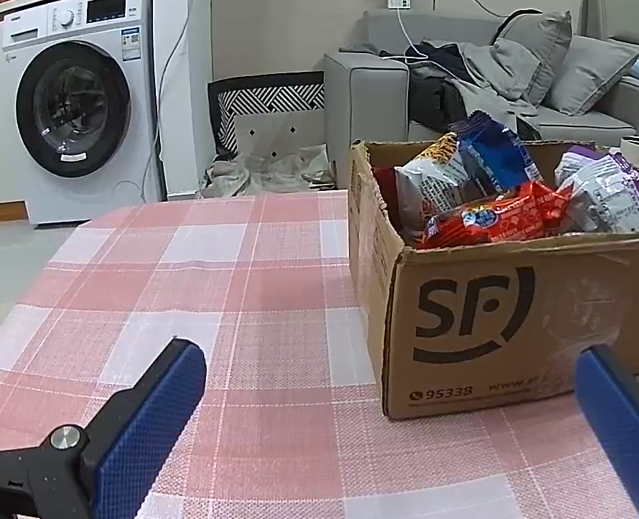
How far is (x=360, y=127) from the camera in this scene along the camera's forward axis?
5.443ft

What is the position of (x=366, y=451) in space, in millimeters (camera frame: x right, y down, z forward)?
(27, 123, 264)

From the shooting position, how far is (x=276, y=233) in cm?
55.1

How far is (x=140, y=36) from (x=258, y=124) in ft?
2.94

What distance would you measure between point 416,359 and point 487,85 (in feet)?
5.90

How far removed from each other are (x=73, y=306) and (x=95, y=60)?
1.60 meters

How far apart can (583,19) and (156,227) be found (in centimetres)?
273.0

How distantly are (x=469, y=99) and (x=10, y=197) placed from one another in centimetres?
224.8

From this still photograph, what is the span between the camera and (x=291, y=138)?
2380 millimetres

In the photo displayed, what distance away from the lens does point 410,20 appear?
6.430ft

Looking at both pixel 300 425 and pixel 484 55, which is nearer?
pixel 300 425

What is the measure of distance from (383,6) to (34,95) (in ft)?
5.88

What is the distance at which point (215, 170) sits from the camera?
7.103 feet

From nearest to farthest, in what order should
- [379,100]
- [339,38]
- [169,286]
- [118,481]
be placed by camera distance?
[118,481] → [169,286] → [379,100] → [339,38]

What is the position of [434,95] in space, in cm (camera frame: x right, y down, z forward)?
(42.2, -61.3, 153.6)

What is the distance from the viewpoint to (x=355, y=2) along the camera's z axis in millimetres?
2000

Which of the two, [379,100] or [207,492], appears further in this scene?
[379,100]

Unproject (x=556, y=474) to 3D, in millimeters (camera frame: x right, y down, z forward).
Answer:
(142, 140, 226)

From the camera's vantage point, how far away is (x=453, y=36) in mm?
2020

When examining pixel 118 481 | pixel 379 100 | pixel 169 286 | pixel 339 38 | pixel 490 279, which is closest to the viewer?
pixel 118 481

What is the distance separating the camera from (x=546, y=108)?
1.83 meters

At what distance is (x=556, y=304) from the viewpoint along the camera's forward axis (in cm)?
22.2

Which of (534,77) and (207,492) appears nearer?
(207,492)
